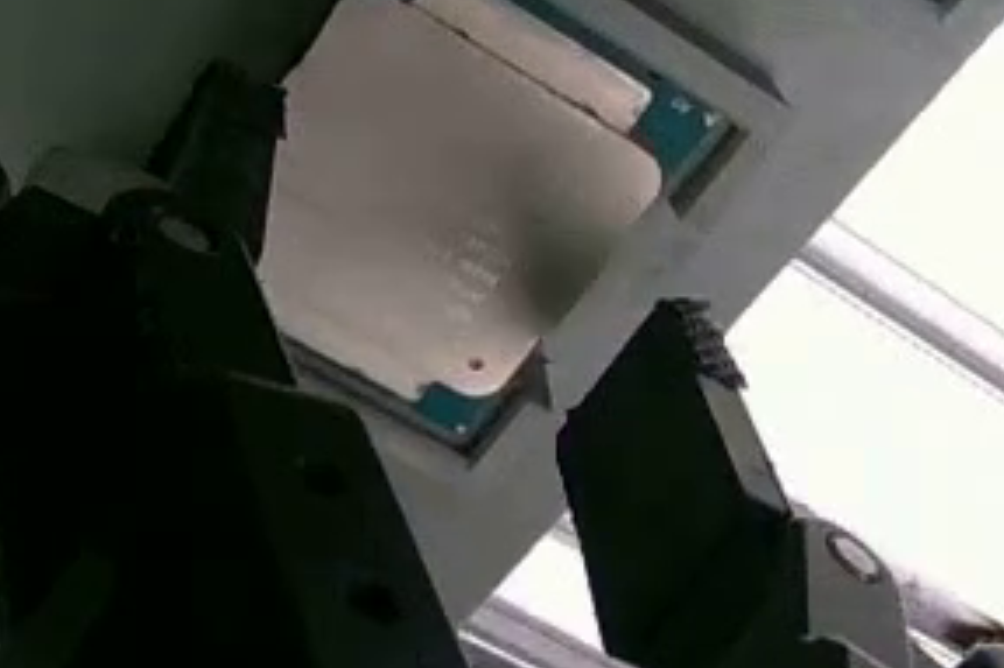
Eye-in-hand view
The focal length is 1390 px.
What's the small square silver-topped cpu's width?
4.0 cm
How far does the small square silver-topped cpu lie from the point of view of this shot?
15.7 cm
